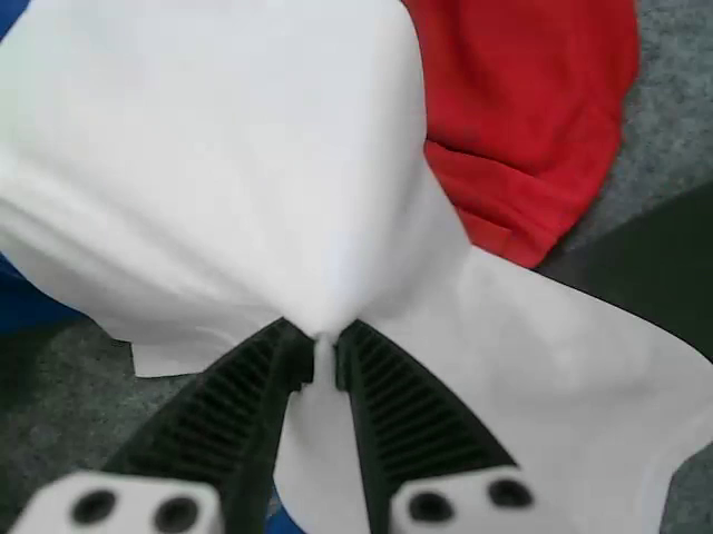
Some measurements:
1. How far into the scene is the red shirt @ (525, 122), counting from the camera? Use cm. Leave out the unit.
23.2
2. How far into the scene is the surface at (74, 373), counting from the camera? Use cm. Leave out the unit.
23.0
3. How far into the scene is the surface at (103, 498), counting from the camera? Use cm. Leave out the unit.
7.4
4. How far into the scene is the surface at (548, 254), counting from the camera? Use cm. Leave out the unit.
23.7
